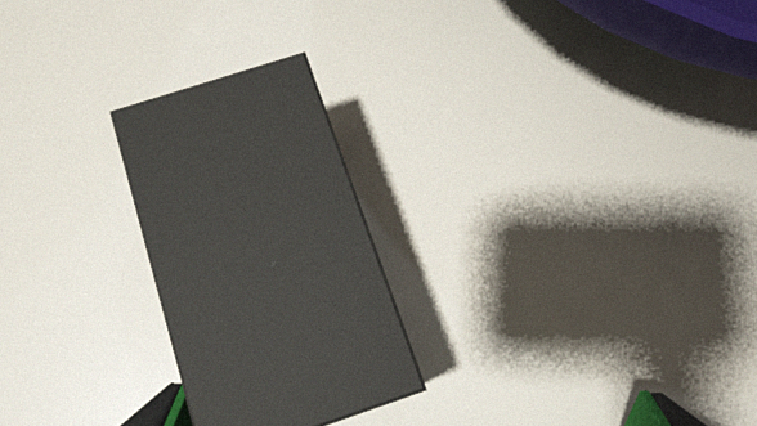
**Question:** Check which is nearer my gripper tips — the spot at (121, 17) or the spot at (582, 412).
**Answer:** spot at (582, 412)

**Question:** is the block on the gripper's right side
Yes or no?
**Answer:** No

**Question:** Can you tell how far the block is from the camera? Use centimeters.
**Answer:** 8.6

